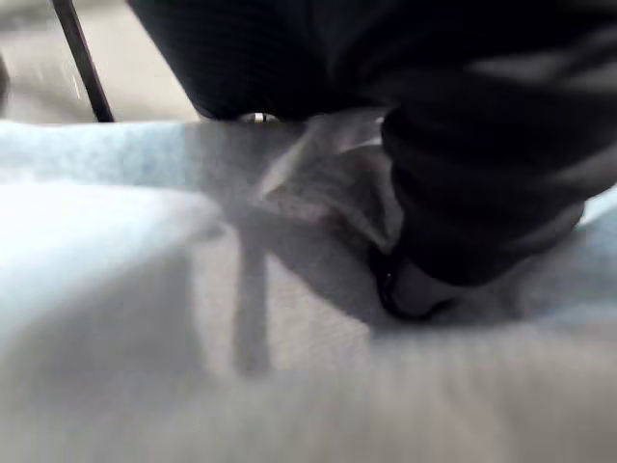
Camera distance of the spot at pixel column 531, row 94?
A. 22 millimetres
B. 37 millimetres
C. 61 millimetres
C.

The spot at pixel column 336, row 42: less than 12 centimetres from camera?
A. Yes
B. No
A.

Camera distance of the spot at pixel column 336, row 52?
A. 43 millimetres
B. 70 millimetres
B.

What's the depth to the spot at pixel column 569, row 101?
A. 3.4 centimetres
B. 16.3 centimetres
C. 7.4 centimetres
C.

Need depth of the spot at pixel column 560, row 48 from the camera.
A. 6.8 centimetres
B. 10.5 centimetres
A.

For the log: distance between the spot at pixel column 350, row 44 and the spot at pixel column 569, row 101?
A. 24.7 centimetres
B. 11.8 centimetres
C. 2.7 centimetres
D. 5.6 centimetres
D.

